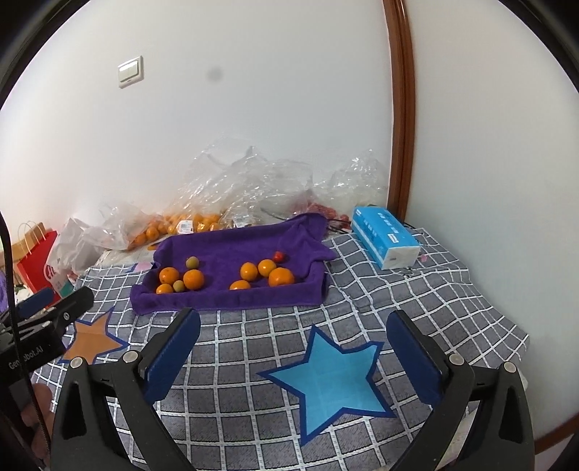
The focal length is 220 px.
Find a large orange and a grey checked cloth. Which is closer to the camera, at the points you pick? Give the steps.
Large orange: at (280, 277), depth ≈ 35.9 cm
Grey checked cloth: at (230, 419), depth ≈ 19.6 cm
Compare the depths: 19.6 < 35.9
Closer to the camera: grey checked cloth
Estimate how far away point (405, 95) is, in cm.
48.2
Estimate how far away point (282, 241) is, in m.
0.486
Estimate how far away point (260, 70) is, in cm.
45.0
